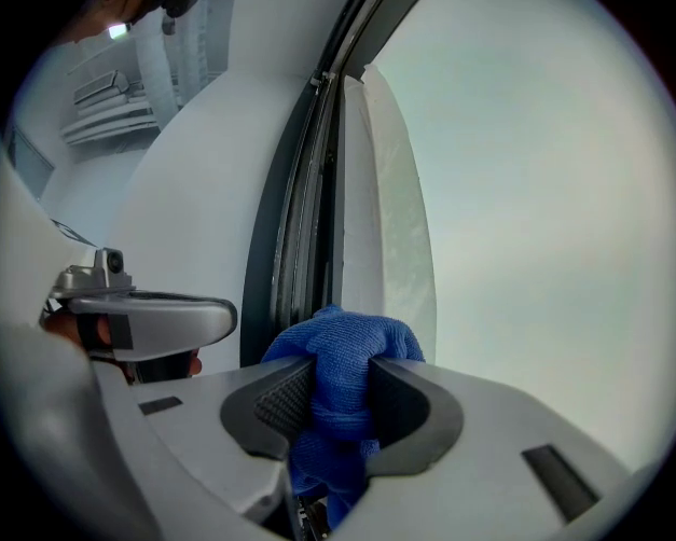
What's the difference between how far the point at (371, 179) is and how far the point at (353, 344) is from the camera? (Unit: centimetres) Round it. About 9 centimeters
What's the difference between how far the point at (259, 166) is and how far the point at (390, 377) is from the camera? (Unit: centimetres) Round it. About 14 centimeters
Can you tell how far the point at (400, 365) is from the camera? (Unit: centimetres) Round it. About 8 centimeters
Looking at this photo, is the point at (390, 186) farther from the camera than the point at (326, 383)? Yes
